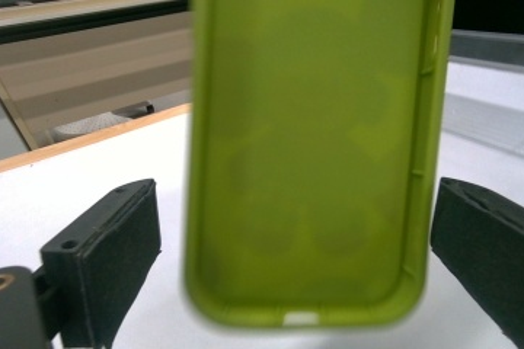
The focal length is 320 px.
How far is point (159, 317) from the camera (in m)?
0.178
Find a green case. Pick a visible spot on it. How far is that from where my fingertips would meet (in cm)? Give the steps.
Where the fingertips would meet: pixel (287, 195), depth ≈ 11.4 cm
Green case: pixel (319, 70), depth ≈ 11.4 cm
Forward = object depth - fingertip depth = 11.4 - 11.4 = 0.0 cm
Right of the fingertips ≈ 1.2 cm
Down from the fingertips ≈ -4.5 cm
Total distance = √(forward² + right² + down²) = √(0.0² + 1.2² + (-4.5)²) = 4.7 cm
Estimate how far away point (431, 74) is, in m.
0.109
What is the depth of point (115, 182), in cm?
30.5
